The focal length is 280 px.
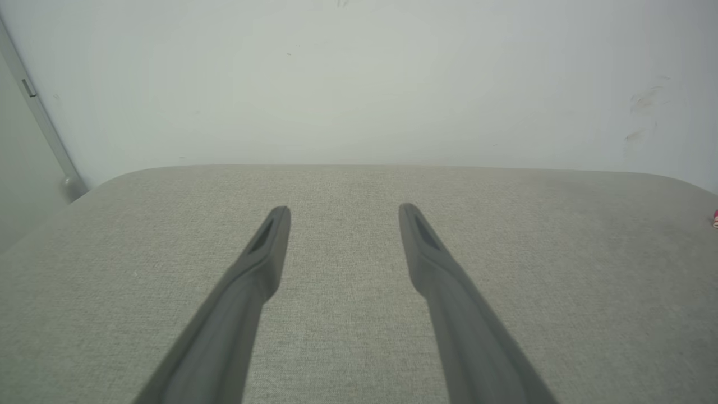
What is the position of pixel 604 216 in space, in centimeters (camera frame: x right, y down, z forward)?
(33.0, 3.3, 35.5)

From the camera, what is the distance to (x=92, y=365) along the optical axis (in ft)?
0.600

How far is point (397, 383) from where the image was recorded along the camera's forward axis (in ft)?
0.603

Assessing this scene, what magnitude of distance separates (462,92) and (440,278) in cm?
62.3

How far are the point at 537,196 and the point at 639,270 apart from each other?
0.149 meters

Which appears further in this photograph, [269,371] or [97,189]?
[97,189]

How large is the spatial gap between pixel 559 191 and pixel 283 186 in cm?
41.7

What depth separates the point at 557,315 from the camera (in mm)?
228

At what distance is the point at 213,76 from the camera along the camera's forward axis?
1.864ft

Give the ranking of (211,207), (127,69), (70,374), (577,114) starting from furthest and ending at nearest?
1. (577,114)
2. (127,69)
3. (211,207)
4. (70,374)

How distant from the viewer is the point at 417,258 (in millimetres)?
82

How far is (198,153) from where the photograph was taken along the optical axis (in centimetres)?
65.5

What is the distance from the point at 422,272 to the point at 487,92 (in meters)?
0.642

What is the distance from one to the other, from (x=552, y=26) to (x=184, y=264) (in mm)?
757

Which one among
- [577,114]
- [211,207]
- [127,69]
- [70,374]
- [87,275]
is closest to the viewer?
[70,374]

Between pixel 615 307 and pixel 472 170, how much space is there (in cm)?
28.6

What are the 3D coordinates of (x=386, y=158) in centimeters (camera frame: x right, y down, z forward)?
(7.0, -8.3, 67.7)

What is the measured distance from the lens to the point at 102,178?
0.681 metres

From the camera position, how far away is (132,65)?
0.549 meters

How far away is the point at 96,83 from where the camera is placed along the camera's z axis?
0.564 m

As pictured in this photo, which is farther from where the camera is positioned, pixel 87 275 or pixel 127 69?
pixel 127 69

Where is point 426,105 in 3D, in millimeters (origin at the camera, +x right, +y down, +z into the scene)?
(153, -195, 616)

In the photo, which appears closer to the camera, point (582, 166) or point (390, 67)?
point (390, 67)
